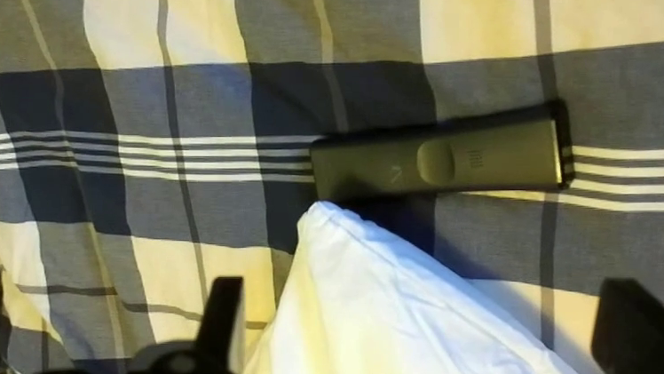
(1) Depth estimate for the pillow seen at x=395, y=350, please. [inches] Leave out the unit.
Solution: 17.2
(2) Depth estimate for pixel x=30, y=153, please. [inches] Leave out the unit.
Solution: 26.2
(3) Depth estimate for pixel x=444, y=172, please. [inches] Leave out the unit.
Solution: 17.9
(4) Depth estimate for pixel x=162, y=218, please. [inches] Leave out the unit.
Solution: 23.6
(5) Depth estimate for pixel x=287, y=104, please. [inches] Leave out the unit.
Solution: 20.4
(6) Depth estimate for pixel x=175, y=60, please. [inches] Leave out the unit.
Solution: 21.8
